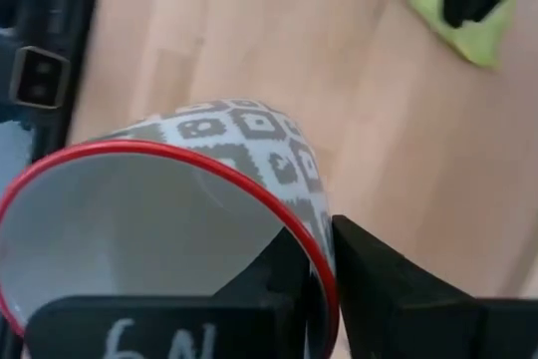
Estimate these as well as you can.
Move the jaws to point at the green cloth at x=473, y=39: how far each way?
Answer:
Right 15 cm; up 7 cm.
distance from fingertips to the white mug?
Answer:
6 cm.
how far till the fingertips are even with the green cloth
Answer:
20 cm.
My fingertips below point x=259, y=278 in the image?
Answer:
No.
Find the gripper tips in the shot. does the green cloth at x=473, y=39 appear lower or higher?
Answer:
Higher.
